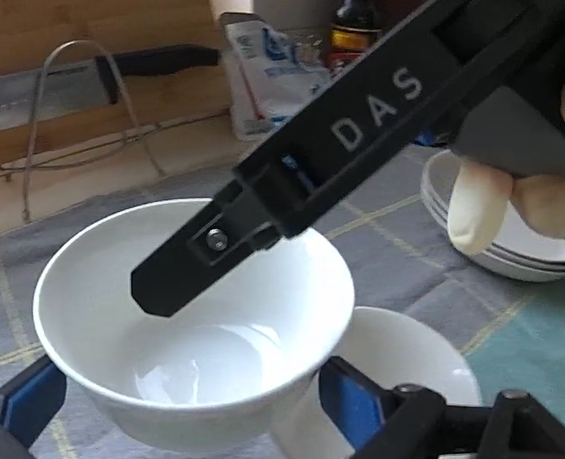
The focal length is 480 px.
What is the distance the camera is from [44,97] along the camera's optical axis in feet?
1.282

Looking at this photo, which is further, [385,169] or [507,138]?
[385,169]

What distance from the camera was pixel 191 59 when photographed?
468 mm

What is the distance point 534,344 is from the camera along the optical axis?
0.322 m

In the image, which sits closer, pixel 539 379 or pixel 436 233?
pixel 539 379

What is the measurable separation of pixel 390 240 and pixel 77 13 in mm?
366

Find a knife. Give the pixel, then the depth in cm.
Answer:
(51, 99), 39.5 cm

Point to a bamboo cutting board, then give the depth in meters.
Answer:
(44, 27), 0.385 meters

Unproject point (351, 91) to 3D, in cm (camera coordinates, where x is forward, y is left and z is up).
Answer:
(9.4, -1.5, 2.8)

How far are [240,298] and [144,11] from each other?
1.285ft

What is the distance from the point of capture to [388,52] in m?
0.092

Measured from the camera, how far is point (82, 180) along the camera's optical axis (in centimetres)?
46.5

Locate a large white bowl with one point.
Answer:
(192,323)

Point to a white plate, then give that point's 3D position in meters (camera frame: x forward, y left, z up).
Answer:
[415,348], at (0.250, -0.074, -0.063)

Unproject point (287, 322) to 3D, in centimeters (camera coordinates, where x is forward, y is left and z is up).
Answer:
(16.4, -0.2, -3.2)

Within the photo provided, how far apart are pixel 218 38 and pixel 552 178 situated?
1.438ft

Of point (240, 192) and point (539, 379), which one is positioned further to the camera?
point (539, 379)

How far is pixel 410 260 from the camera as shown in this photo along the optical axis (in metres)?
0.396

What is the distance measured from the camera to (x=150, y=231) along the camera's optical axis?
0.174 metres

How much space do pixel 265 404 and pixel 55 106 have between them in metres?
0.390

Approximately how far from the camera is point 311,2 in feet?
2.116
